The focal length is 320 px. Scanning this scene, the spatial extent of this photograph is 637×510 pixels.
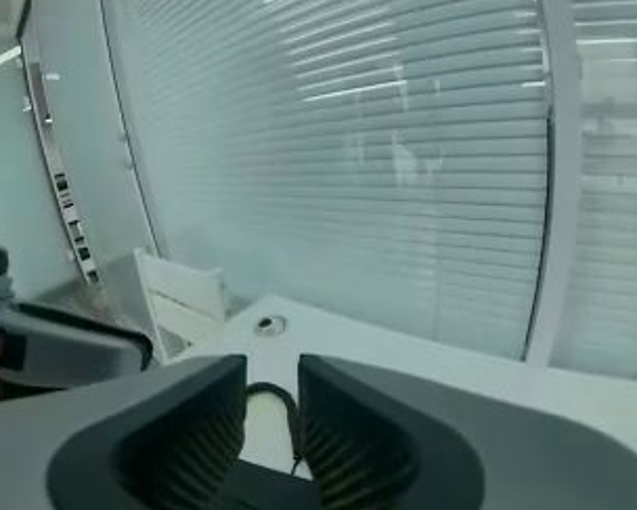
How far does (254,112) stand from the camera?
57.0 cm

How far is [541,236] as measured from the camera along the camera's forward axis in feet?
1.305

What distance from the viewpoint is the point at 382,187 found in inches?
19.73

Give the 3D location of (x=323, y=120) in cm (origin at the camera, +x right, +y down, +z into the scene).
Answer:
(1.2, -22.4, 50.2)

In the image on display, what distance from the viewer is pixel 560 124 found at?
29.9 centimetres

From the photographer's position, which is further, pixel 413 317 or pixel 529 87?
pixel 413 317

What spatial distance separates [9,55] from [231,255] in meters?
2.930

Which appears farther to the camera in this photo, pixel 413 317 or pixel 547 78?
pixel 413 317

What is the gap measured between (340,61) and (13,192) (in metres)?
2.865

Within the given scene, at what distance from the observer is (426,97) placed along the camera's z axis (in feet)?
1.316

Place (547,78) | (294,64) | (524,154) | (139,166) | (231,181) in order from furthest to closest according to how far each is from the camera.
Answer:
(139,166) > (231,181) > (294,64) > (524,154) > (547,78)

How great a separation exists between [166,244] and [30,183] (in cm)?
218.0

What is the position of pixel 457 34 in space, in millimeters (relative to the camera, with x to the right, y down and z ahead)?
(190, -275, 339)

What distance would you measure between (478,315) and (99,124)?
1329 mm

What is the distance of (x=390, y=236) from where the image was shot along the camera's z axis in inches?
20.89

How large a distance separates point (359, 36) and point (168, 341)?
91.9 cm

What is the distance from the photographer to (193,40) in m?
0.568

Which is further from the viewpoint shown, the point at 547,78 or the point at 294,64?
the point at 294,64

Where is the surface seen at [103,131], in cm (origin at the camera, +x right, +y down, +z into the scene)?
(-80.0, -44.8, 95.9)

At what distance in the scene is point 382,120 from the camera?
45.0 centimetres

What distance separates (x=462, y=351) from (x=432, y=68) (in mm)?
422

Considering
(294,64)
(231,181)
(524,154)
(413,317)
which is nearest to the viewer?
(524,154)

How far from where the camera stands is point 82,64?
88.9 cm
